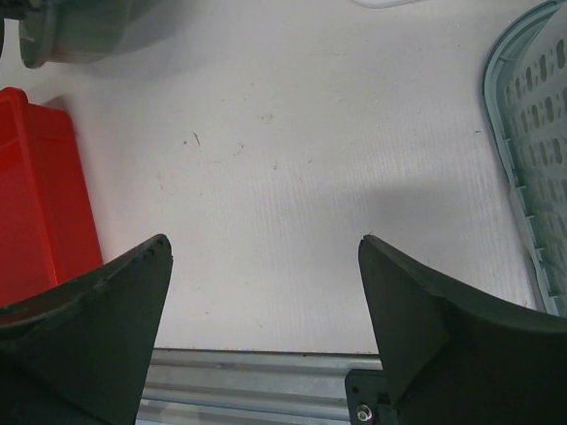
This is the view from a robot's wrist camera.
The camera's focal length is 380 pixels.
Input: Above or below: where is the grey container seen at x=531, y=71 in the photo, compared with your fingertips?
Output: In the photo, the grey container seen at x=531, y=71 is above the fingertips.
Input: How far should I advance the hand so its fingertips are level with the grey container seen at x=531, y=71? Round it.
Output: Something like 11 centimeters.
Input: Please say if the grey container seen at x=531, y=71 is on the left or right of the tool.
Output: From what I can see, right.
